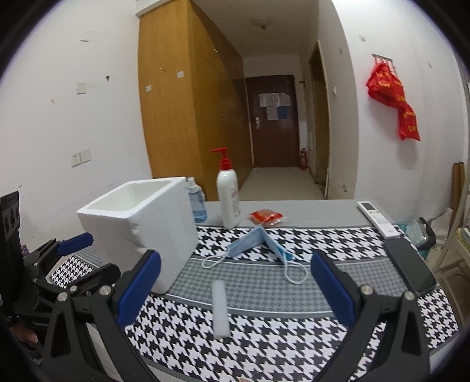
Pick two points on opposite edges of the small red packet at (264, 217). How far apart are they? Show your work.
Actual size ≈ 8.4 cm
Opposite edges: (249, 214), (280, 221)
Size in pixels = √((280 − 249)² + (221 − 214)²) = 32 px
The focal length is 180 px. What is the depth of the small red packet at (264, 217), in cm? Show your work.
Distance = focal length × actual size ÷ size in pixels = 180 × 8.4 ÷ 32 = 47.2 cm
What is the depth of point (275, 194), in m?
2.50
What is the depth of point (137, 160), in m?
1.47
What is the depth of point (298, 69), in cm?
282.0
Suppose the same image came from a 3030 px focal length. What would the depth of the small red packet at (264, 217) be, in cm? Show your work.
Distance = focal length × actual size ÷ size in pixels = 3030 × 8.4 ÷ 32 = 795.4 cm
